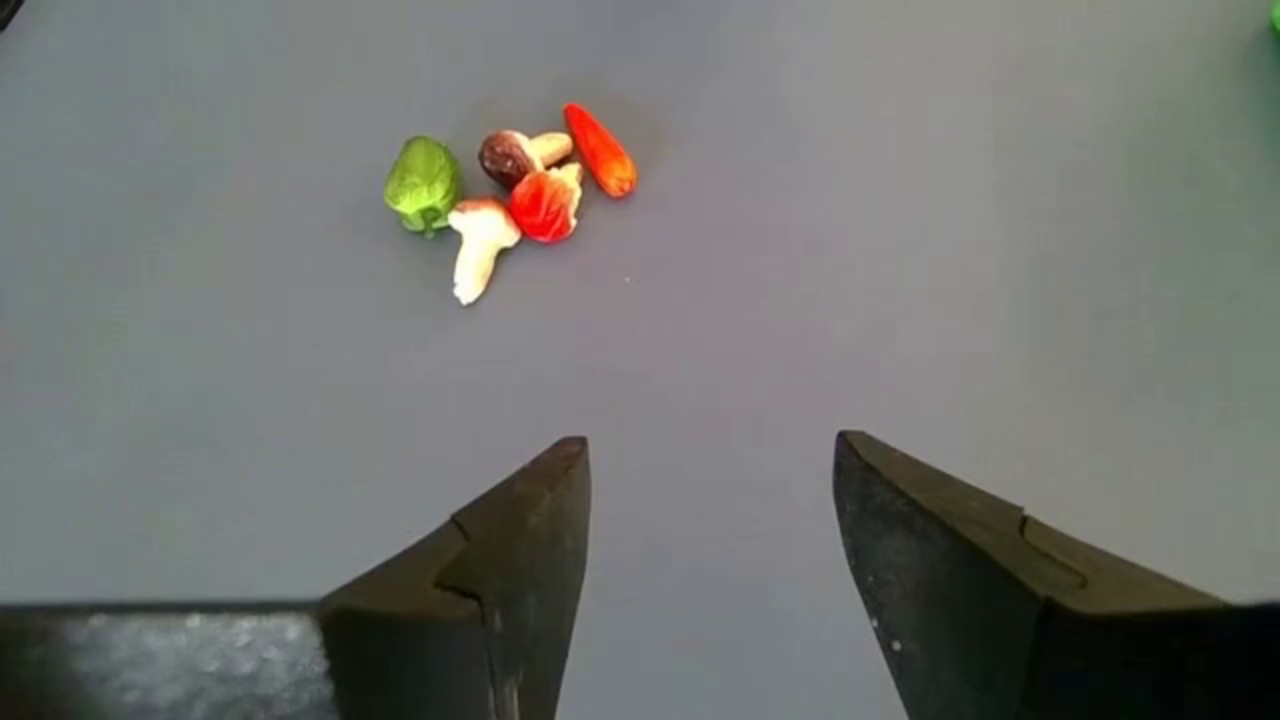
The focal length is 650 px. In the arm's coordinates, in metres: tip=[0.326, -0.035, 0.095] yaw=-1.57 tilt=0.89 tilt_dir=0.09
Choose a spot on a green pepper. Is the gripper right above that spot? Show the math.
Green pepper: pixel (425, 181)
Going straight down, the gripper lands at: (707, 582)
Error right in the picture ≈ -0.099 m
Error up in the picture ≈ 0.141 m
Picture right, in the arm's axes = (cos(yaw), sin(yaw)) = (cos(-1.57), sin(-1.57)) = (0.001, -1.000)
Picture up, in the arm's axes = (-sin(yaw), cos(yaw)) = (1.000, 0.001)
Move = error right * picture right + error up * picture up = -0.099 * (0.001, -1.000) + 0.141 * (1.000, 0.001) = (0.141, 0.099) m
Goal = tip + move = (0.326, -0.035) + (0.141, 0.099) = (0.467, 0.064) m
Distance to move = sqrt(0.141^2 + 0.099^2) = 0.172 m
Lined up (within 0.02 m)? 0.172 >= 0.02, so no
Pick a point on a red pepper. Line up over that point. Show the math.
Red pepper: pixel (611, 167)
Going straight down, the gripper lands at: (707, 582)
Error right in the picture ≈ -0.029 m
Error up in the picture ≈ 0.148 m
Picture right, in the arm's axes = (cos(yaw), sin(yaw)) = (cos(-1.57), sin(-1.57)) = (0.001, -1.000)
Picture up, in the arm's axes = (-sin(yaw), cos(yaw)) = (1.000, 0.001)
Move = error right * picture right + error up * picture up = -0.029 * (0.001, -1.000) + 0.148 * (1.000, 0.001) = (0.148, 0.029) m
Goal = tip + move = (0.326, -0.035) + (0.148, 0.029) = (0.474, -0.006) m
Distance to move = sqrt(0.148^2 + 0.029^2) = 0.151 m
Lined up already (within 0.02 m)? 0.151 >= 0.02, so no
